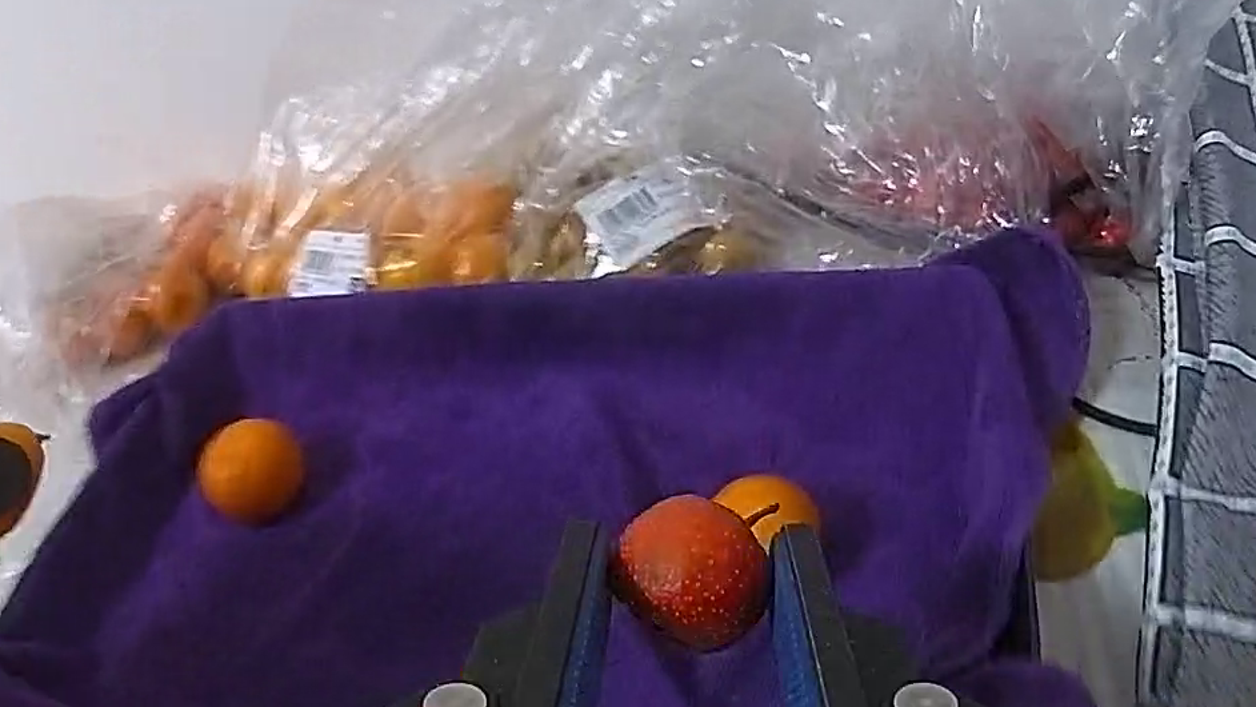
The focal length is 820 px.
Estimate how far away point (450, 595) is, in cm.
23.7
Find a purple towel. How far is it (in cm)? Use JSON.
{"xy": [455, 420], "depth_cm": 30.1}
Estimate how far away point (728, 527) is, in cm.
11.4
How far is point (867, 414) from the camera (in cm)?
25.9
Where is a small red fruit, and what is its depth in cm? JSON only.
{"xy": [691, 571], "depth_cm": 10.8}
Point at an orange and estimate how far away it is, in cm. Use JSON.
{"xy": [255, 456], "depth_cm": 26.5}
